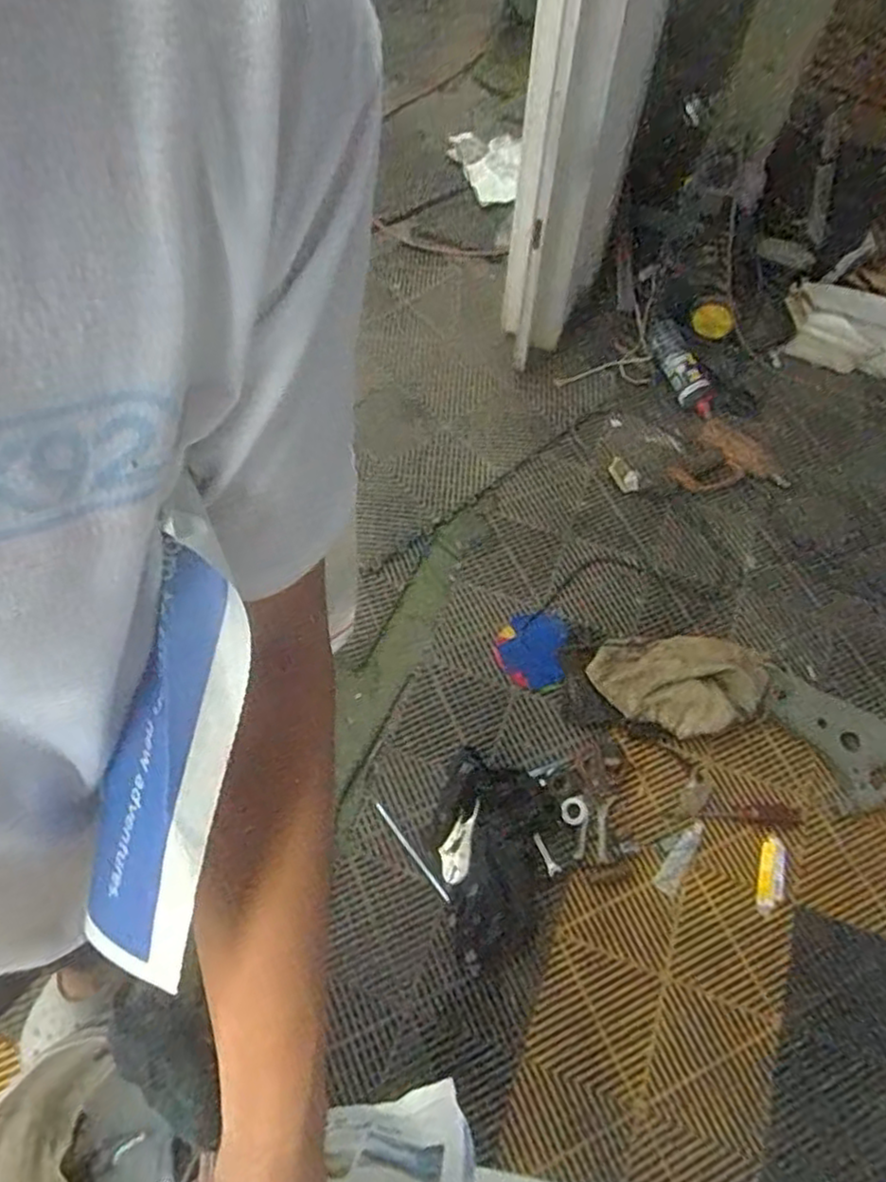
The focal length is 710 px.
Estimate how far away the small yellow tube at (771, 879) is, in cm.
131.5
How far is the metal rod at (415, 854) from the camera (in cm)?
131.0
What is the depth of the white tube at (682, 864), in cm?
132.1
